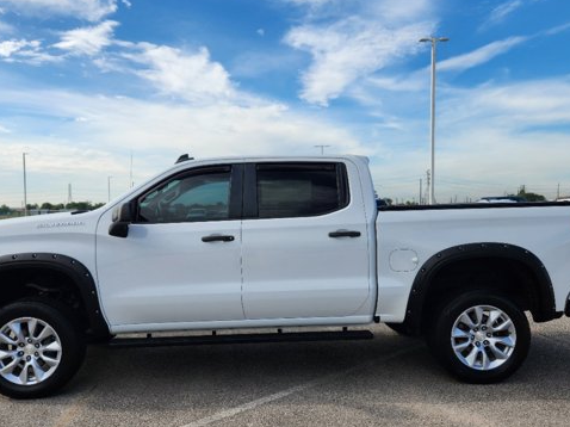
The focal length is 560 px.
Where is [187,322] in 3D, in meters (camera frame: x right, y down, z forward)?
(-0.81, 0.91, 4.63)

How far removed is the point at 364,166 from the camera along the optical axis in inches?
200

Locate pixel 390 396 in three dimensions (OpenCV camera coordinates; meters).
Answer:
(0.84, 1.45, 4.48)

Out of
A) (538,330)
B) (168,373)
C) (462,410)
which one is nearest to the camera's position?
(462,410)

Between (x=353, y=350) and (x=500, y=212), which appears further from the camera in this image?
(x=353, y=350)

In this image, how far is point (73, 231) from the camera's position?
180 inches

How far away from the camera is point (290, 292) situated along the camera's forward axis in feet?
15.3

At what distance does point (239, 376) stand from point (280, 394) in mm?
624

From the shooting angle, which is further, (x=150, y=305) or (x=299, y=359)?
(x=299, y=359)

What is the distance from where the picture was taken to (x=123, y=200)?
15.4 ft

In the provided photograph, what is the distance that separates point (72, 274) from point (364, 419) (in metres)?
2.53

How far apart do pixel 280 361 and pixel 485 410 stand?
2.00 metres

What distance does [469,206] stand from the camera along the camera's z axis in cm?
496

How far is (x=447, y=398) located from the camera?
4.45 metres

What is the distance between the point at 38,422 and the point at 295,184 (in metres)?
2.74

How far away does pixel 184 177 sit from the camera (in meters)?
4.83

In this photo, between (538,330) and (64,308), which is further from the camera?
(538,330)

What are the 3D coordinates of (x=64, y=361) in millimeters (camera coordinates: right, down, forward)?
(-1764, 1190, 4417)

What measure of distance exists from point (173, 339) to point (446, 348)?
89.6 inches

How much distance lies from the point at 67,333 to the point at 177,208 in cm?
134

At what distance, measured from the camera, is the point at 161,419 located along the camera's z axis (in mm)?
4004

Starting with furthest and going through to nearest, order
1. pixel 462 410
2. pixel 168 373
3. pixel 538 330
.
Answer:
1. pixel 538 330
2. pixel 168 373
3. pixel 462 410

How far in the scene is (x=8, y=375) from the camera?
4397 mm
